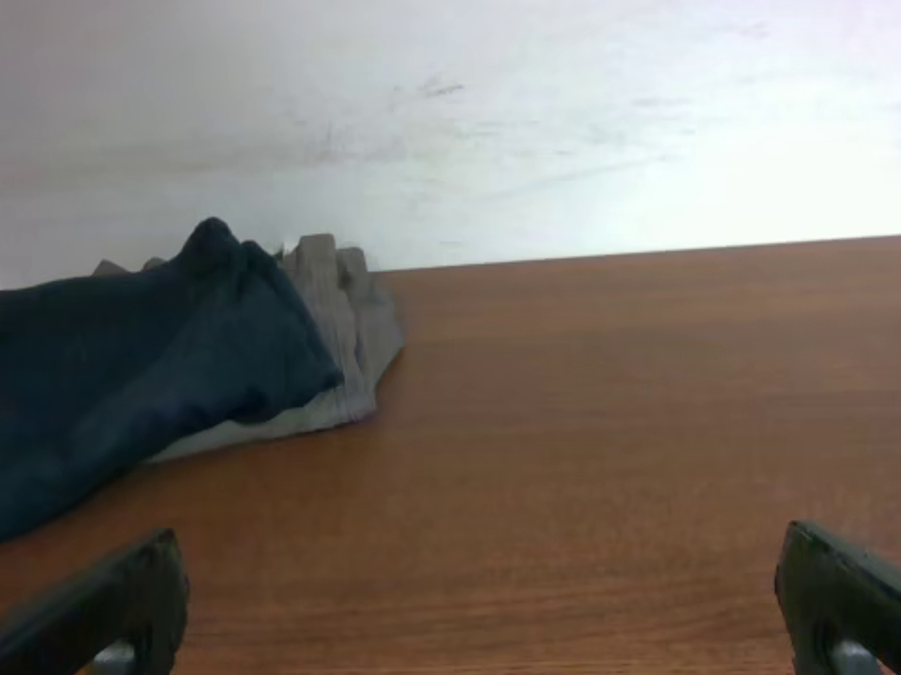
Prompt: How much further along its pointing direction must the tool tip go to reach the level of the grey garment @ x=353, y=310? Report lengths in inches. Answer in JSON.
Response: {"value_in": 15.5}

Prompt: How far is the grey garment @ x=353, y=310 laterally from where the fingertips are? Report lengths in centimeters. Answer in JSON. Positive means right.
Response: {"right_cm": -11.0}

